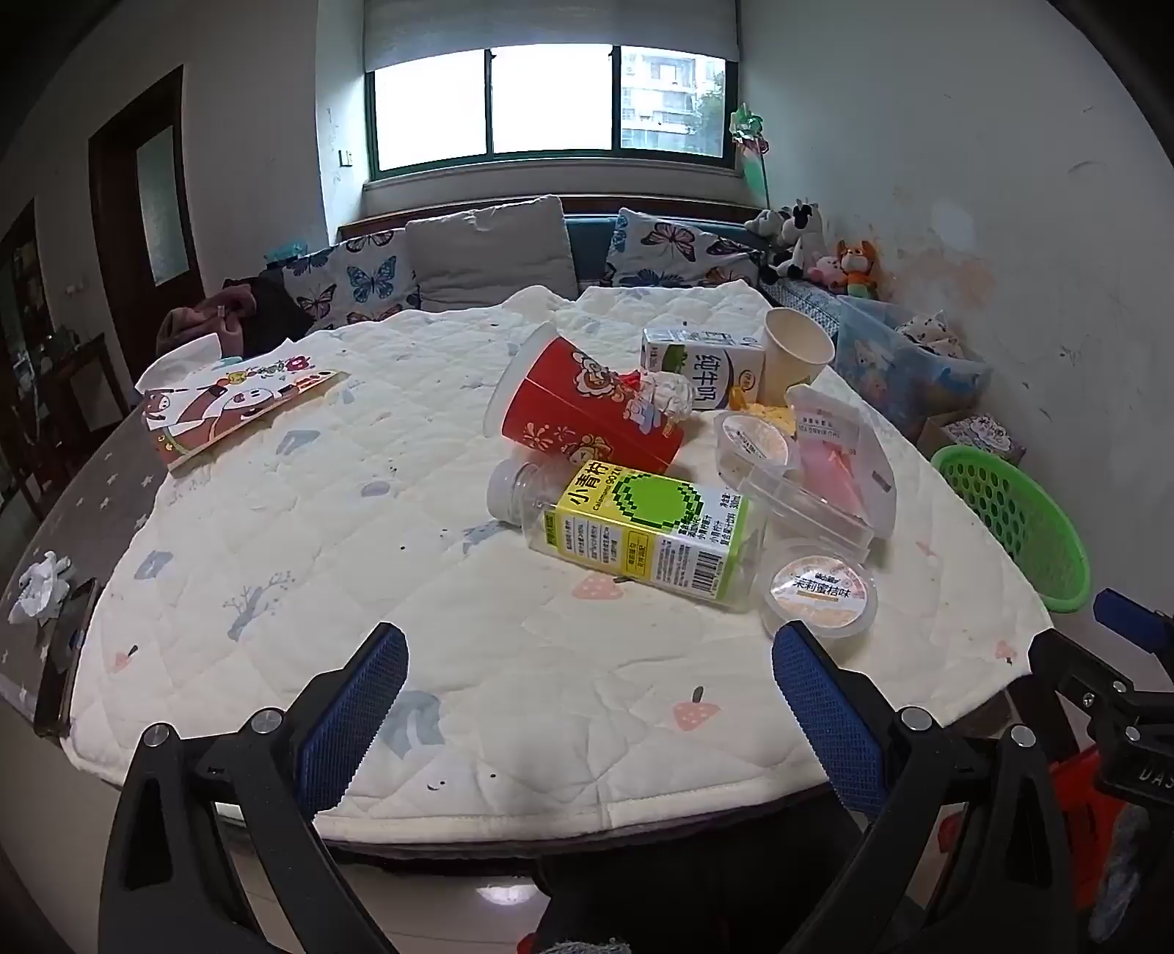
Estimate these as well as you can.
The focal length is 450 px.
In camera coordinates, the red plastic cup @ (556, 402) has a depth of 26.4 centimeters.
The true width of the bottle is 6.1 centimeters.
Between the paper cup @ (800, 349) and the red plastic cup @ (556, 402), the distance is 25.1 centimeters.
